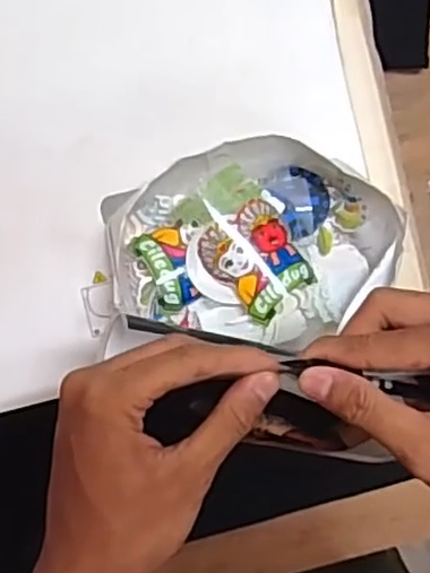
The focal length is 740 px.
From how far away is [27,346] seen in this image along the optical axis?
53.3cm

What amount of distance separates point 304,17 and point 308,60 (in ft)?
0.101

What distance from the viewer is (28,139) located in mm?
537

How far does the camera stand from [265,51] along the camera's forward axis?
558 mm

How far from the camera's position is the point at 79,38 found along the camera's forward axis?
1.795ft

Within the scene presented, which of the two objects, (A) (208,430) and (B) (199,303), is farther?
(B) (199,303)

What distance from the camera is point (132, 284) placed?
1.738ft

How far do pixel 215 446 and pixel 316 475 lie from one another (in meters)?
0.412

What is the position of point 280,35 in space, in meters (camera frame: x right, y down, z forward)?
(0.048, -0.183, 0.558)

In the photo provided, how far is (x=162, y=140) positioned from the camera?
55.1 cm

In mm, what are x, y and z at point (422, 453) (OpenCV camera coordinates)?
(90, 73, 317)

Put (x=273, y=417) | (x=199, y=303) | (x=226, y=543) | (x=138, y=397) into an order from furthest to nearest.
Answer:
(x=226, y=543), (x=199, y=303), (x=273, y=417), (x=138, y=397)

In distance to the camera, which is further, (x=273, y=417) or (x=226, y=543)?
(x=226, y=543)

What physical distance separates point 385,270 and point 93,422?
26.4cm

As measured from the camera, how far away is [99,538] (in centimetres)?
31.6

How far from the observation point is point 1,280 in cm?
53.4

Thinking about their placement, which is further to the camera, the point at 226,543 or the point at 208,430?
the point at 226,543

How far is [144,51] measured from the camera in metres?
0.553

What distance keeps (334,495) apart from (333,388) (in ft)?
1.366

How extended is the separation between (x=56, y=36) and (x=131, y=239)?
155 mm

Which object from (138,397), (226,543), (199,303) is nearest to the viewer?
(138,397)

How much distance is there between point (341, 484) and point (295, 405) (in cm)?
35.9

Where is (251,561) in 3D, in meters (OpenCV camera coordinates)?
(0.035, 0.264, 0.696)
